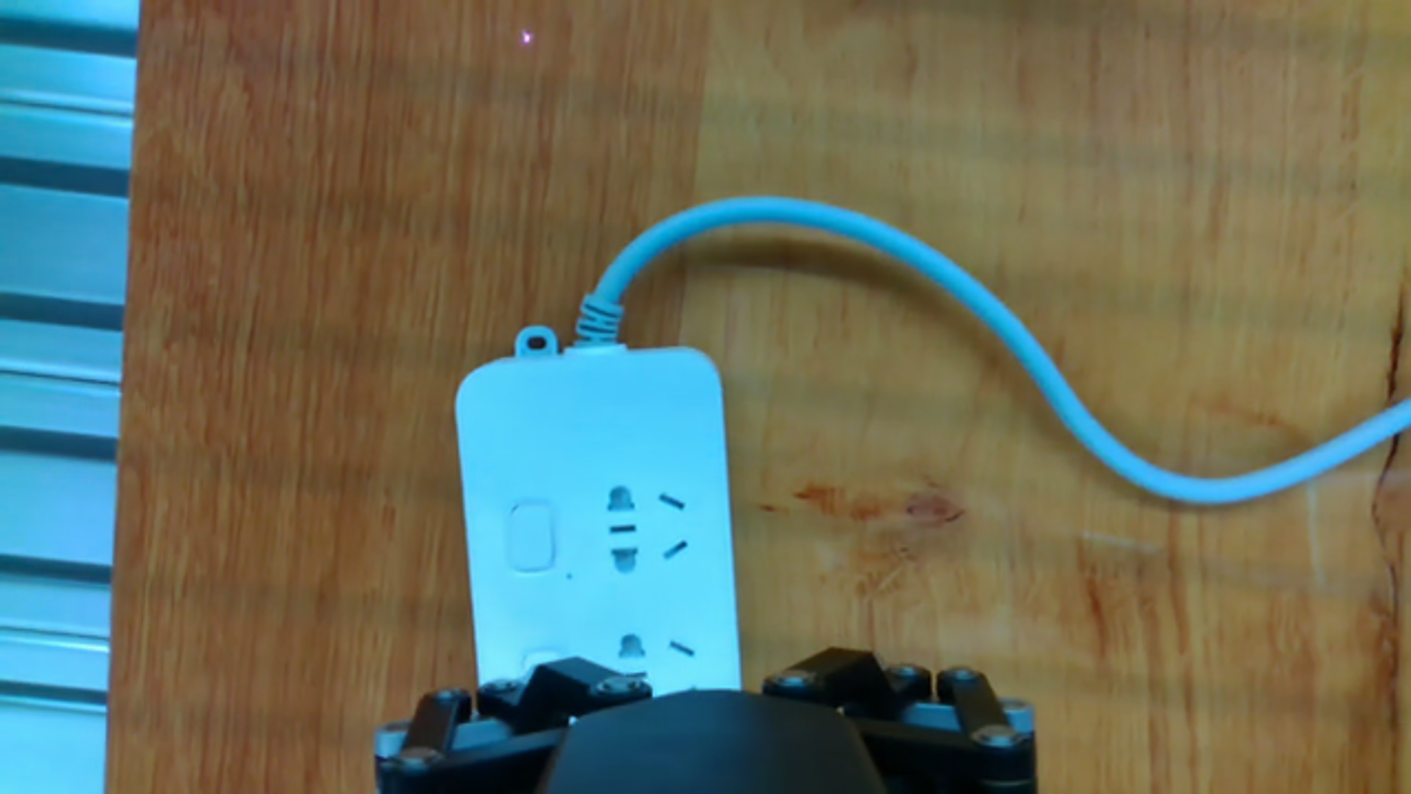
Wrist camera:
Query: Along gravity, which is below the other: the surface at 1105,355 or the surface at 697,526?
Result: The surface at 1105,355.
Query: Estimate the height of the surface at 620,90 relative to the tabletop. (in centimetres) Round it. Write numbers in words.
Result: Zero centimetres.
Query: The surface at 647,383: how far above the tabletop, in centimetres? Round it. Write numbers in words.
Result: Three centimetres.
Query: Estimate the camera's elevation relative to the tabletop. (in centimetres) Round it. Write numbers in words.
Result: Thirty centimetres.
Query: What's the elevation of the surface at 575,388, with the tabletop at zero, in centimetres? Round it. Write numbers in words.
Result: Three centimetres.
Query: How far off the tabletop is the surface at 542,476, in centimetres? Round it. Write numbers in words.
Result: Three centimetres.
